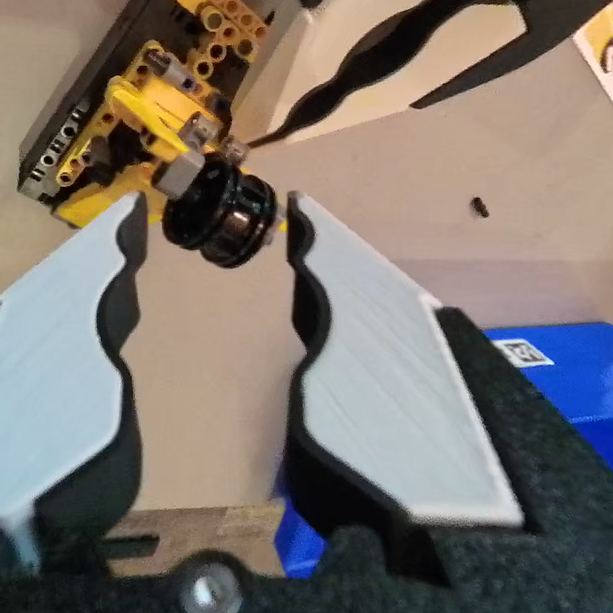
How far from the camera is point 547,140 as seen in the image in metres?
0.362

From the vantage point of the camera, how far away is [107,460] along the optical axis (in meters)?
0.068

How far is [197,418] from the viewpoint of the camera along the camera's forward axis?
0.386 meters

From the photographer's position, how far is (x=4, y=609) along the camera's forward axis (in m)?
0.050

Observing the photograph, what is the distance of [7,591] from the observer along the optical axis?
0.167 ft

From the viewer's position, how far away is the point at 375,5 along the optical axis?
0.489 ft

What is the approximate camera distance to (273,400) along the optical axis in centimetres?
40.7

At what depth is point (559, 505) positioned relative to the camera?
7.3 centimetres
